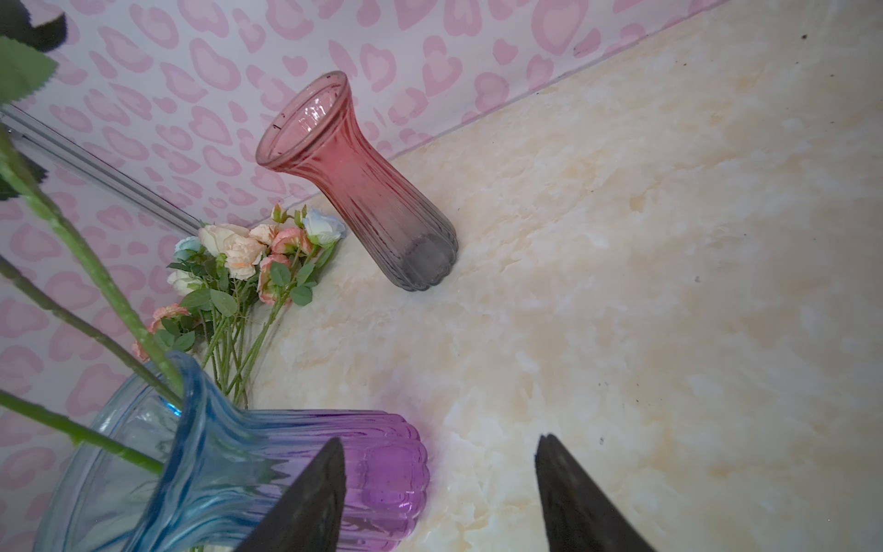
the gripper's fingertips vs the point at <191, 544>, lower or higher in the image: Higher.
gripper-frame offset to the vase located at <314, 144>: 3.5 inches left, 2.6 inches up and 7.4 inches forward.
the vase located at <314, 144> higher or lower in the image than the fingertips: Higher.
